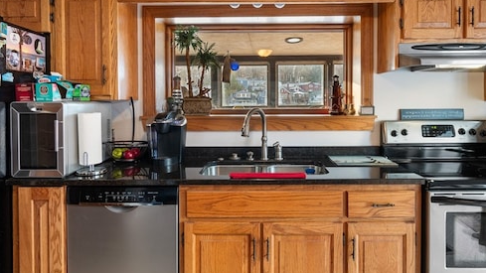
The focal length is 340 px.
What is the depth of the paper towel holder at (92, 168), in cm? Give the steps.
Edge pixels: (75, 171), (106, 171)
Physical size: about 16.7 cm
Size in pixels = 106 - 75 = 31 px
Depth = focal length * physical size / size in pixels = 340 * 16.7 / 31 = 183.2 cm
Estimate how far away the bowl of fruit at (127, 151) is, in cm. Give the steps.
Edge pixels: (107, 151), (146, 151)
Physical size: about 26.5 cm
Size in pixels = 146 - 107 = 39 px
Depth = focal length * physical size / size in pixels = 340 * 26.5 / 39 = 231.0 cm
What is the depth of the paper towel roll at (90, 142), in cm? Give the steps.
Edge pixels: (89, 112), (91, 166)
Physical size: about 29.4 cm
Size in pixels = sqrt((91 - 89)^2 + (166 - 112)^2) = 54 px
Depth = focal length * physical size / size in pixels = 340 * 29.4 / 54 = 185.1 cm
